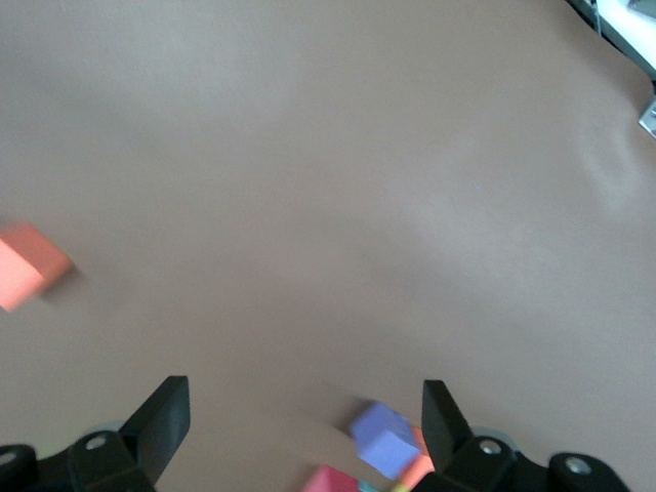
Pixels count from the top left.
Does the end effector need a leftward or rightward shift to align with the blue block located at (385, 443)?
right
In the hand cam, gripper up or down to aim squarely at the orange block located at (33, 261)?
up
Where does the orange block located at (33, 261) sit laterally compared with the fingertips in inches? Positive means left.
+12.7
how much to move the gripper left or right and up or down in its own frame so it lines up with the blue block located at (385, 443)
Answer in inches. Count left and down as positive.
(-3.2, +8.8)
